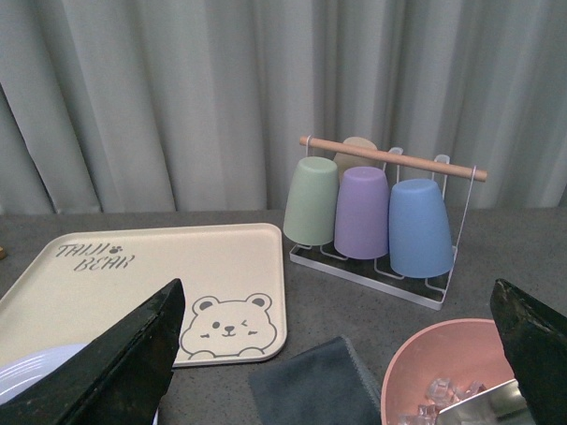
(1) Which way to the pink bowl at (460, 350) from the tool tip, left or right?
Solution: Hmm, right.
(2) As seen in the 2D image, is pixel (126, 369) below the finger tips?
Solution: Yes.
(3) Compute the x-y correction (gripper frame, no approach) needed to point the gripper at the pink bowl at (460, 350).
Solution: You'd move 145 mm right and 228 mm down.
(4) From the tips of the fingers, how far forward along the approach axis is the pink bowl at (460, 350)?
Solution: Around 161 mm forward.
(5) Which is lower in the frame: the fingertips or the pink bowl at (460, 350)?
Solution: In the frame, the pink bowl at (460, 350) appears lower than the fingertips.
